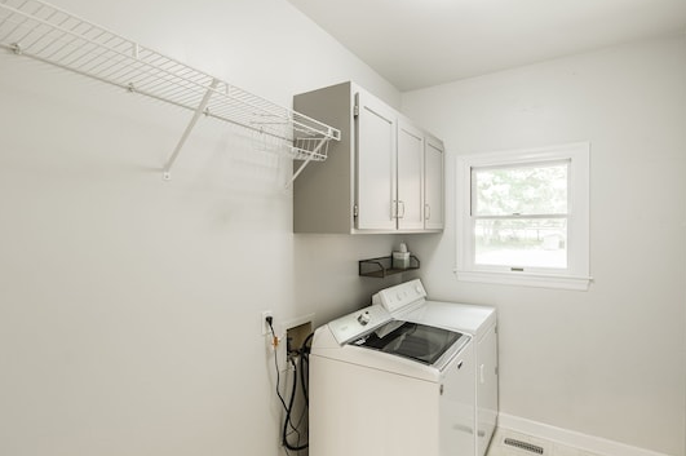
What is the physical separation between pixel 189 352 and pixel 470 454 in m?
1.61

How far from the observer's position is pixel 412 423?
5.24 ft

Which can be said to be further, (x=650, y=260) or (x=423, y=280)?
(x=423, y=280)

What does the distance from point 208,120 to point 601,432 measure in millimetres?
3033

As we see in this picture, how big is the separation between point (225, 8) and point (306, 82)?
58 cm

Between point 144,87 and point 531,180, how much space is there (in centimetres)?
253

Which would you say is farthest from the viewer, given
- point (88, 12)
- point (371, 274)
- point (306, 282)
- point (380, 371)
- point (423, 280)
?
point (423, 280)

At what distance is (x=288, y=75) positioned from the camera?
1.96m

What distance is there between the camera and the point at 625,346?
2.35 metres

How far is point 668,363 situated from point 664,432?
430mm

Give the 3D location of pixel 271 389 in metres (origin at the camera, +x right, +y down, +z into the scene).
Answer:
(-0.35, 0.81, 1.82)

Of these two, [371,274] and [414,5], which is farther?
[371,274]

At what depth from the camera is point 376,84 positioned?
281 cm

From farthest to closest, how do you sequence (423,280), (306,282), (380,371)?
1. (423,280)
2. (306,282)
3. (380,371)

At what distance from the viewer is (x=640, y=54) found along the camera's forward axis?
2.32m

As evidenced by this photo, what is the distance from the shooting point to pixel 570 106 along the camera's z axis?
253cm

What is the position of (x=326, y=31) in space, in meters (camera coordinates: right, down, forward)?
(-0.10, -1.18, 2.25)

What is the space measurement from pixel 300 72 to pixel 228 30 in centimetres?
50

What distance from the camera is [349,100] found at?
1.83 meters

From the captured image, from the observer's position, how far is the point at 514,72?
107 inches

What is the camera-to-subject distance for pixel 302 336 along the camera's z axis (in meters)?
2.10

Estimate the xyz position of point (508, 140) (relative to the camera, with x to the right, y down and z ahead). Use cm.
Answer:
(123, -65, 274)

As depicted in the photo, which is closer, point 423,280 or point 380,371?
point 380,371
